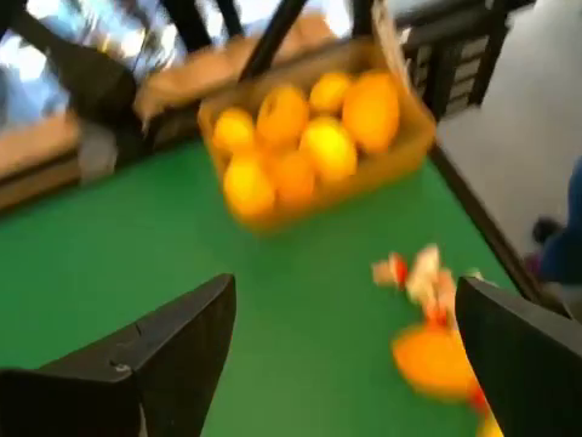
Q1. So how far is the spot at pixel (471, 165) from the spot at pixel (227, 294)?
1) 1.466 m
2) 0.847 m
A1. 1) 1.466 m

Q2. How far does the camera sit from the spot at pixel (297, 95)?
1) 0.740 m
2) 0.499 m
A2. 2) 0.499 m

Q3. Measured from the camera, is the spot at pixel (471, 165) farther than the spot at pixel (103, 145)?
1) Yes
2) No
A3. 1) Yes

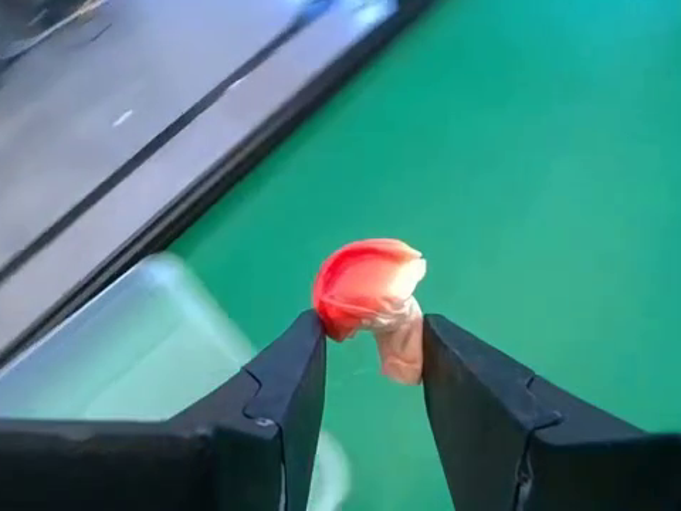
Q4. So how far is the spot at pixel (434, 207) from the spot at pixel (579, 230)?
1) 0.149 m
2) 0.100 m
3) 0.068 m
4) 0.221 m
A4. 2) 0.100 m

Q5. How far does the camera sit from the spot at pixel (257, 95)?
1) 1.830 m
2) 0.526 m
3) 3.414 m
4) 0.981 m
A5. 1) 1.830 m

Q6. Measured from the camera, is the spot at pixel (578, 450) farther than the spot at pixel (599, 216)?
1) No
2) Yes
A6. 1) No

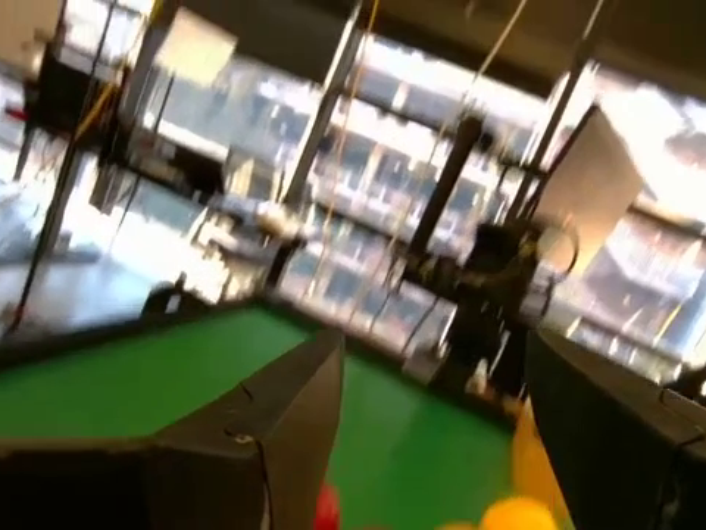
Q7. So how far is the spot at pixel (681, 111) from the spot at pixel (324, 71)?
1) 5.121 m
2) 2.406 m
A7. 2) 2.406 m

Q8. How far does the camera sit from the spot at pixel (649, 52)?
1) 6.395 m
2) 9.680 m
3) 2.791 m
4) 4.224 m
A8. 3) 2.791 m

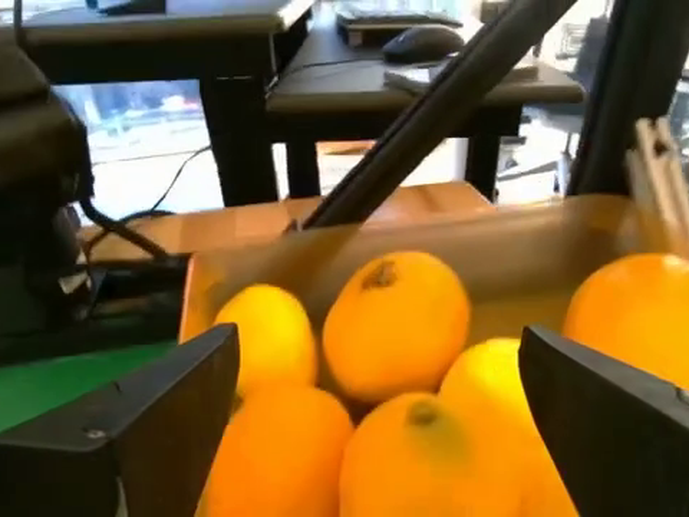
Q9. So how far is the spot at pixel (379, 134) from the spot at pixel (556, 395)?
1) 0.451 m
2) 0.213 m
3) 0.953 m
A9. 1) 0.451 m

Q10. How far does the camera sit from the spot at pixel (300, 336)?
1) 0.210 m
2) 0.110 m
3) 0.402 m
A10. 1) 0.210 m

